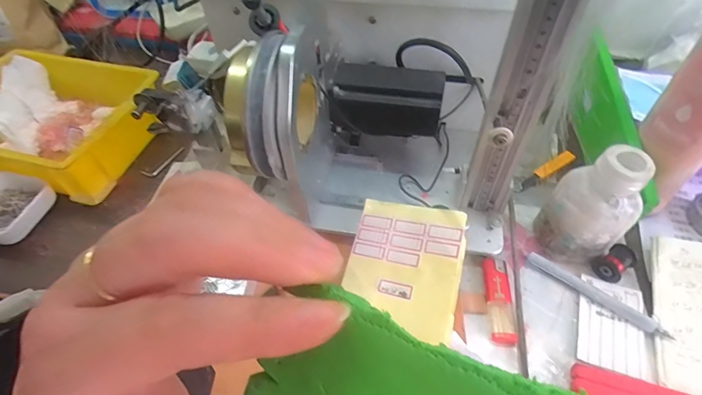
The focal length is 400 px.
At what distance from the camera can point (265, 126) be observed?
0.305 meters

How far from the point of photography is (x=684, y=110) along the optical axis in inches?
13.43

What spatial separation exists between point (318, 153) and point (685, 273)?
373 millimetres

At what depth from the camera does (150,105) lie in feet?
1.292

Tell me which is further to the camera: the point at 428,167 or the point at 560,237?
the point at 428,167

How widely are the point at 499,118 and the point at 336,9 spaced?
0.187 meters

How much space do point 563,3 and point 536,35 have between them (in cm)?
2.4

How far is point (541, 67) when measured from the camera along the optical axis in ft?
0.953

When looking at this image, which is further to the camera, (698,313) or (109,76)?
(109,76)

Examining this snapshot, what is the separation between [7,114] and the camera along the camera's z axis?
0.520 m

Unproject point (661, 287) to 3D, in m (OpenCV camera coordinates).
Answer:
(0.297, 0.086, 0.382)

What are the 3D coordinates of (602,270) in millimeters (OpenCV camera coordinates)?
(247, 72, 392)

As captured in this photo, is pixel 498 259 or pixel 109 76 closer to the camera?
pixel 498 259

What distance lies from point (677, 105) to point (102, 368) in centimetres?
43.8

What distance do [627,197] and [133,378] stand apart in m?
0.389

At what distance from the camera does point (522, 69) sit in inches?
11.59

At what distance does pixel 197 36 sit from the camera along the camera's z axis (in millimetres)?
689

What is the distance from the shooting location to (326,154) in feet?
1.433

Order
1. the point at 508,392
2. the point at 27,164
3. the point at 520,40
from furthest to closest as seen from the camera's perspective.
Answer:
the point at 27,164
the point at 520,40
the point at 508,392

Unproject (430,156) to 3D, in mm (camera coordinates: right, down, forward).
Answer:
(100, -52, 503)

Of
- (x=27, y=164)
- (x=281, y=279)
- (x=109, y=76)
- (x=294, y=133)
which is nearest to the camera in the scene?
(x=281, y=279)

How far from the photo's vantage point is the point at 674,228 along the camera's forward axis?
43.0cm

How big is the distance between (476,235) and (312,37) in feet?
0.817
